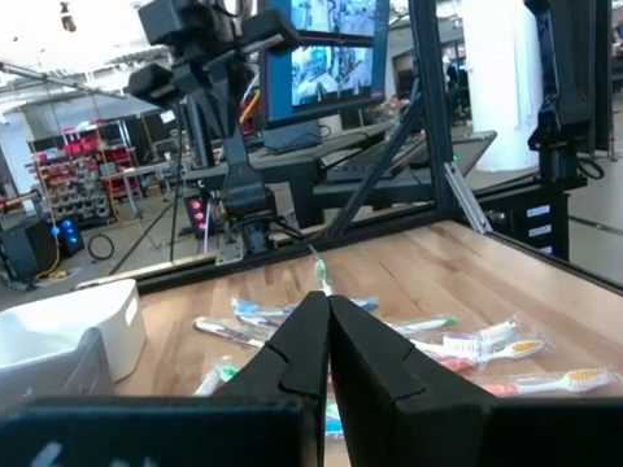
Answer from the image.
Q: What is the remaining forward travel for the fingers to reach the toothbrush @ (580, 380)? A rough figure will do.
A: 17 centimeters
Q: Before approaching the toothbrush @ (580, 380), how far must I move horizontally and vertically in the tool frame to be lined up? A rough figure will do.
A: Right 21 centimeters; down 16 centimeters
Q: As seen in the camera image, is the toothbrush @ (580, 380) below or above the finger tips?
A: Below
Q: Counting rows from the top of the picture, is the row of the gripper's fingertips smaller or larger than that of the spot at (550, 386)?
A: Smaller
